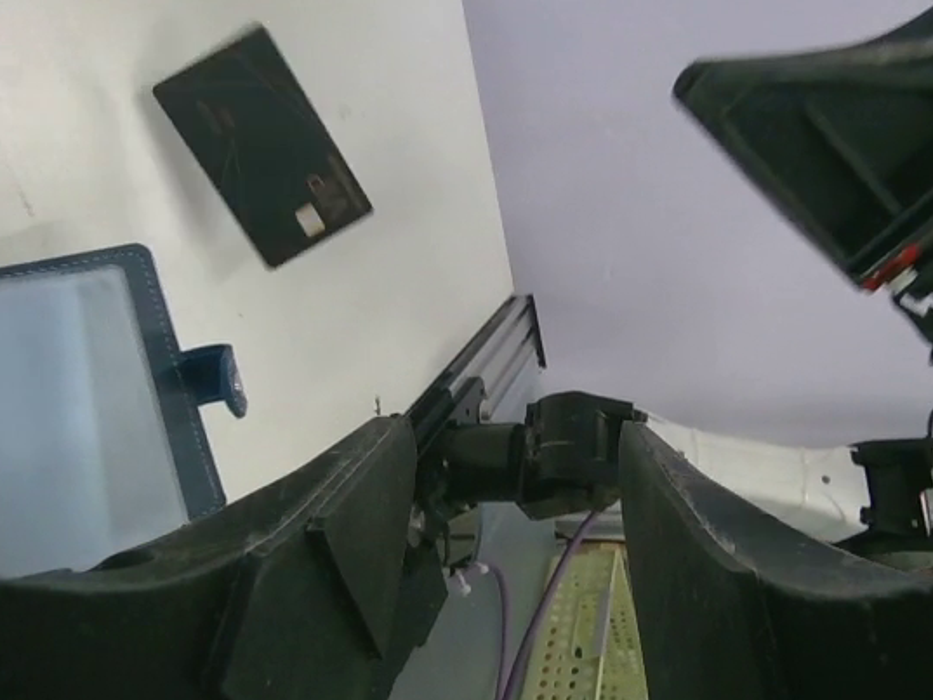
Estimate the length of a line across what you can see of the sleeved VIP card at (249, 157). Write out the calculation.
Physical size ≈ 5.6 cm
Endpoints: (211, 180), (317, 117)
Size in the image = √((317 - 211)² + (180 - 117)²) = 123 px
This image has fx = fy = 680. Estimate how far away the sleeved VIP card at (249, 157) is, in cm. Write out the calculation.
Depth = focal length × physical size / size in the image = 680 × 5.6 / 123 = 31.0 cm
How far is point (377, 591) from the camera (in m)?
0.118
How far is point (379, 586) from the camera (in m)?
0.118
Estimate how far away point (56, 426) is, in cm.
20.5
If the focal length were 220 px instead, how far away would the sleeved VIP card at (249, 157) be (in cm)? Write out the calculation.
Depth = focal length × physical size / size in the image = 220 × 5.6 / 123 = 10.0 cm
